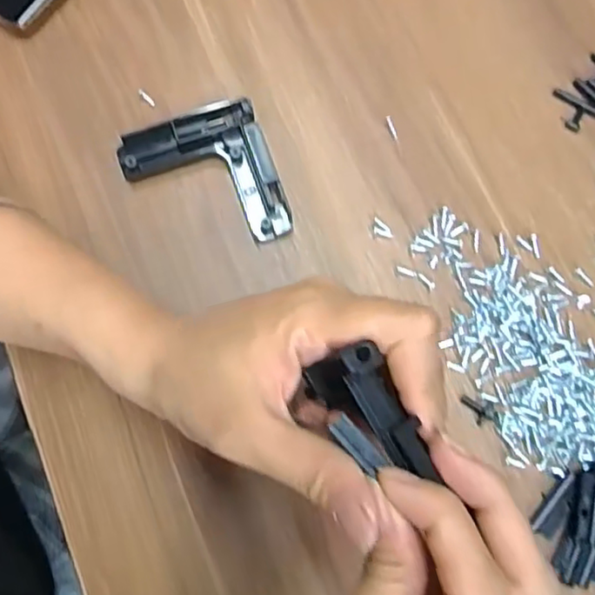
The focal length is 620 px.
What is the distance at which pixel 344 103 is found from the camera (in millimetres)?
336

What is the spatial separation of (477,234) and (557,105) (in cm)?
8.8

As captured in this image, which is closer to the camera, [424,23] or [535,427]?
[535,427]

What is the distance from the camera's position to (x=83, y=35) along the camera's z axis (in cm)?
35.1

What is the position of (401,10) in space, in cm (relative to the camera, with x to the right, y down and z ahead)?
(5.9, -16.3, 35.1)

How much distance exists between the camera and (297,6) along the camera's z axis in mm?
349

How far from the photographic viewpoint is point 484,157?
1.080ft

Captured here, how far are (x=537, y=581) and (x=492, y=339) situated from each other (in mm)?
146

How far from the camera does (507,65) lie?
1.117ft

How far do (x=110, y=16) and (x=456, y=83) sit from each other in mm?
199

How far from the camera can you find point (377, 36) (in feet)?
1.134

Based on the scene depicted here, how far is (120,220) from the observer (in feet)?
1.059

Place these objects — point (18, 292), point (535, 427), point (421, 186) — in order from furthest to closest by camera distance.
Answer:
point (421, 186) > point (535, 427) > point (18, 292)

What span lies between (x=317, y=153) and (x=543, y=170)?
11.9cm

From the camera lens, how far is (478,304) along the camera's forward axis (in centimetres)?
30.5

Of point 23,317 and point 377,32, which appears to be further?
point 377,32

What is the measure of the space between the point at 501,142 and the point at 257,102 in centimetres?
13.4

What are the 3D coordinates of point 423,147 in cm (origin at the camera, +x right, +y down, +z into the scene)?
(6.7, -8.0, 32.9)

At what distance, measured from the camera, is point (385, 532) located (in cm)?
18.1

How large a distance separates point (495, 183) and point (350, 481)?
20.6 cm

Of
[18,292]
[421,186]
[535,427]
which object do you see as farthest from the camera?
[421,186]

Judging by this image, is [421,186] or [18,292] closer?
[18,292]

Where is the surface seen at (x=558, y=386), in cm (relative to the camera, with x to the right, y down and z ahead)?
(12.3, 4.2, 29.3)
